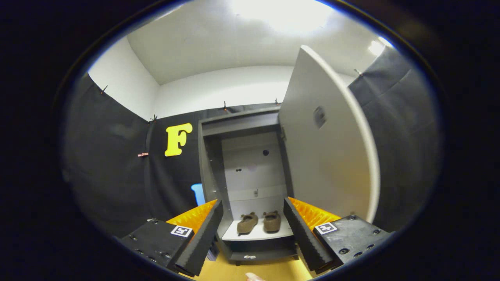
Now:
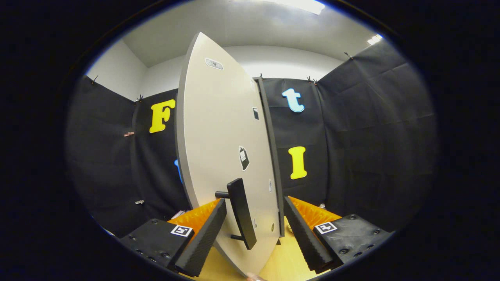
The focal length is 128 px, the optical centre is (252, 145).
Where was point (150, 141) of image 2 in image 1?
[166, 164]
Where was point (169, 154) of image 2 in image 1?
[185, 179]
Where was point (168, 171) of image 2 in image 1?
[183, 194]
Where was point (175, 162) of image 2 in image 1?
[192, 187]
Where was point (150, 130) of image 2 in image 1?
[166, 153]
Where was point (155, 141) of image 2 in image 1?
[170, 164]
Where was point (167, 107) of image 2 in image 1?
[183, 131]
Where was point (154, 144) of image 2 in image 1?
[169, 167]
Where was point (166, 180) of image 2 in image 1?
[181, 203]
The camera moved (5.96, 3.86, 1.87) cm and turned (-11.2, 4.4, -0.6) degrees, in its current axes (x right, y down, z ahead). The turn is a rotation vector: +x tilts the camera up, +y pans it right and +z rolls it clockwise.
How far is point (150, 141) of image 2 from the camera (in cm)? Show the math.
Match in image 1: (166, 164)
Lens distortion: too large to triangulate
Depth by eye ≈ 81.5 cm
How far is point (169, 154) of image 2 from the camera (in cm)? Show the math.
Match in image 1: (185, 179)
Lens distortion: too large to triangulate
Depth by eye ≈ 82.7 cm
